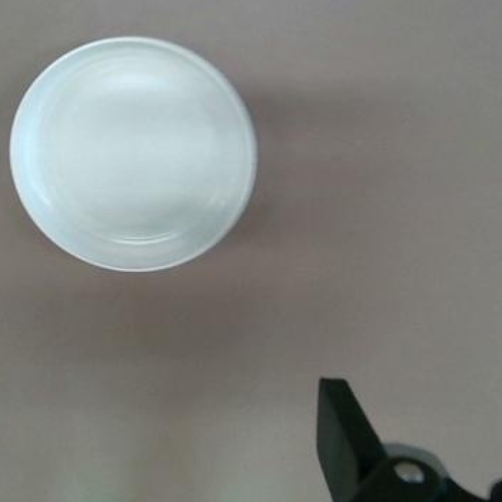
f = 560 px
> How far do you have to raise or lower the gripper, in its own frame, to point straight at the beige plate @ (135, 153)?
53 mm up
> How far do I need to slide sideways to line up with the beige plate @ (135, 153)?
39 mm to the left
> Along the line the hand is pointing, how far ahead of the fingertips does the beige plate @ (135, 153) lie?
318 mm
